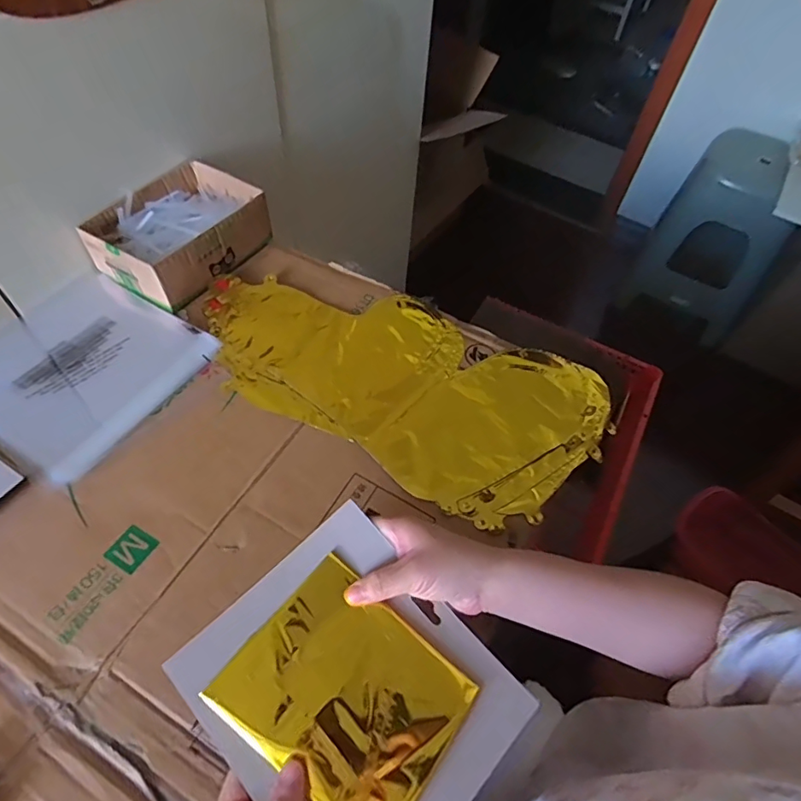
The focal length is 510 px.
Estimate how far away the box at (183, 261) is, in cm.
62.2
